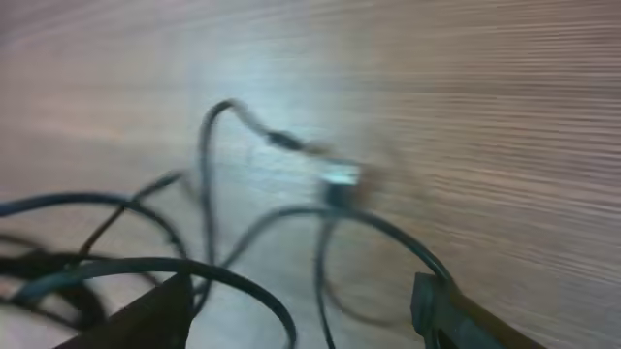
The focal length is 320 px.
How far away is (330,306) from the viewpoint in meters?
0.19

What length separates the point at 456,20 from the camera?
0.533 ft

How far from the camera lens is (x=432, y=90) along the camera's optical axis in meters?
0.17

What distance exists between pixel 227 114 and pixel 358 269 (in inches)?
5.51

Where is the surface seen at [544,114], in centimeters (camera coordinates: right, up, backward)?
(11.0, 2.7, -14.4)

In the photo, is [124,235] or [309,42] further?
[124,235]

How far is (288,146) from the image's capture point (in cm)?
20.6

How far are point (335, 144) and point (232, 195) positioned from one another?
0.279ft

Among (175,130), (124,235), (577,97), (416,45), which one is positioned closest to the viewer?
(577,97)

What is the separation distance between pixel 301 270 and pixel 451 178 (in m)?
0.10

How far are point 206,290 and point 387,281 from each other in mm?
137

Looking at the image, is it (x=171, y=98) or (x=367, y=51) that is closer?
(x=367, y=51)

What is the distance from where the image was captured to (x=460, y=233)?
15.9 centimetres

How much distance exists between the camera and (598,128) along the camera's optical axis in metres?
0.14

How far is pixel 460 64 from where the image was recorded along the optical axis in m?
0.16

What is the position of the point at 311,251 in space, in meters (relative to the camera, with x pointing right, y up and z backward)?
(0.003, -0.048, -0.196)

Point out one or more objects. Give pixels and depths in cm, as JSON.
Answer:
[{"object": "small plug", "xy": [339, 179], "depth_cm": 18.9}]

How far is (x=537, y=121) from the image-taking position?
146mm
